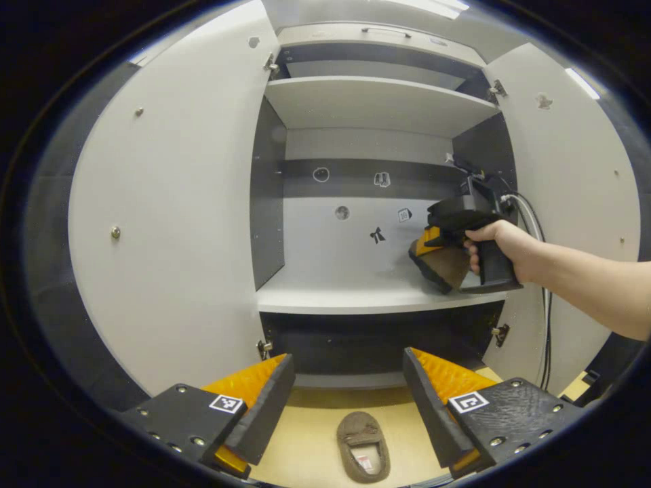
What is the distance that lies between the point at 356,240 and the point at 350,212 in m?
0.087

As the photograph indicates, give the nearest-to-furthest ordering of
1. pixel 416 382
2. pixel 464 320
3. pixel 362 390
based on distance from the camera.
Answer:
pixel 416 382 < pixel 362 390 < pixel 464 320

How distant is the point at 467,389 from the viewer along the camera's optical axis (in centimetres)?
6.8

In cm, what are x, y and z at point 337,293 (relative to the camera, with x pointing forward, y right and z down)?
(38.1, 2.1, 10.1)

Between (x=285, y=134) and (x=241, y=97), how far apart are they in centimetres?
32.1

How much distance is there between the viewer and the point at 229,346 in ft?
0.732

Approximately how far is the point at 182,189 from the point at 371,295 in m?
0.336

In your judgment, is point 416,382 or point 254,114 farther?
point 254,114

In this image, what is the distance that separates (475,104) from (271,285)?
64.0cm

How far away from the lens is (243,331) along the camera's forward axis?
0.876 feet

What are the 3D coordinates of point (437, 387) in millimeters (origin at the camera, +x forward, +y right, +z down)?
(79, 58, 87)

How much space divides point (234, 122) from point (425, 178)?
0.504 m

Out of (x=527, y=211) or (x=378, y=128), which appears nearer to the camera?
(x=527, y=211)

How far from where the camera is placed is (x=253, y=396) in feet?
0.276

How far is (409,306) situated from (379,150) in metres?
0.457

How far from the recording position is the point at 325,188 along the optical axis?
1.806 ft

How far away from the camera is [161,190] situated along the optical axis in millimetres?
131

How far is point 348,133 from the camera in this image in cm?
52.4

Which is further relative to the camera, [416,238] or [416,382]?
[416,238]

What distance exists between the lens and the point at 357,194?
0.549 meters

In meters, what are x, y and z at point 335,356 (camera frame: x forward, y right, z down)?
(0.454, 0.018, 0.307)

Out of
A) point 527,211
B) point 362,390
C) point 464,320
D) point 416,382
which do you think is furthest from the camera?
point 464,320

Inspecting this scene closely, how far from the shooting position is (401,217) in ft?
1.817
